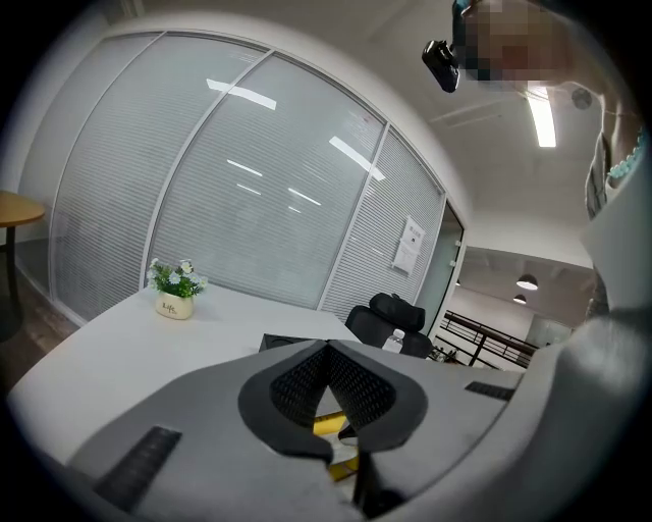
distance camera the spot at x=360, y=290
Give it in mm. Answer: 1218 mm.
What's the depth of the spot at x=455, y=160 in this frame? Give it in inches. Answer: 65.5 in.
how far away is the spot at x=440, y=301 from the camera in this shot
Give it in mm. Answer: 2069 mm.
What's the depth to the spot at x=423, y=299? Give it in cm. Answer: 225.3 cm.
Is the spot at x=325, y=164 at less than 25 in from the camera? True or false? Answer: False.
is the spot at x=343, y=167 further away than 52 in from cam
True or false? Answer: False.
